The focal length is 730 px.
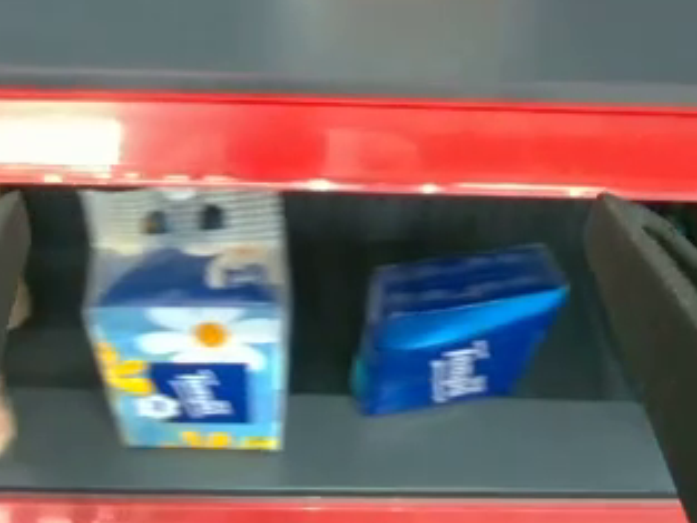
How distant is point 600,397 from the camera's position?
0.690m

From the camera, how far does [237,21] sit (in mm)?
313

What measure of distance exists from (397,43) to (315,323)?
16.02 inches

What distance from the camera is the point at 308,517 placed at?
0.594m

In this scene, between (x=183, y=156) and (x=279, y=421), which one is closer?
(x=183, y=156)

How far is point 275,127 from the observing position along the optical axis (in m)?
0.286

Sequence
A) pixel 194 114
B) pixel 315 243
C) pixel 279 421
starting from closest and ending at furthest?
pixel 194 114 < pixel 279 421 < pixel 315 243

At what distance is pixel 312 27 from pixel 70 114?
0.360ft

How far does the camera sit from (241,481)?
591mm

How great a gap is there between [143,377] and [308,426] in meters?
0.171

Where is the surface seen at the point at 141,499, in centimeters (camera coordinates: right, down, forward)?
(-16.6, 19.2, 57.5)

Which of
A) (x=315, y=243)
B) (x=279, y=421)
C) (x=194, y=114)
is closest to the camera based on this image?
(x=194, y=114)

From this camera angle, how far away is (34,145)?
0.911 ft

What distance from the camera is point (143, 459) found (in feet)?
1.948

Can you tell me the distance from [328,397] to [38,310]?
28.9 centimetres

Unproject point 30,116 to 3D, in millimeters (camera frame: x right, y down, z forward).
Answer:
(-125, -57, 274)

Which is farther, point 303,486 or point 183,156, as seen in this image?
point 303,486

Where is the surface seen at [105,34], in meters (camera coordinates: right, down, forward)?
(-0.103, -0.097, 0.298)

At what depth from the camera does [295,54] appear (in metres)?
0.299

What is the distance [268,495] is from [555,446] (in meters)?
0.248

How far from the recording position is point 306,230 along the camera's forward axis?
748 mm

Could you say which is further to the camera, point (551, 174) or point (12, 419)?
point (12, 419)

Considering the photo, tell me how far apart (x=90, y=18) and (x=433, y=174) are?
162mm
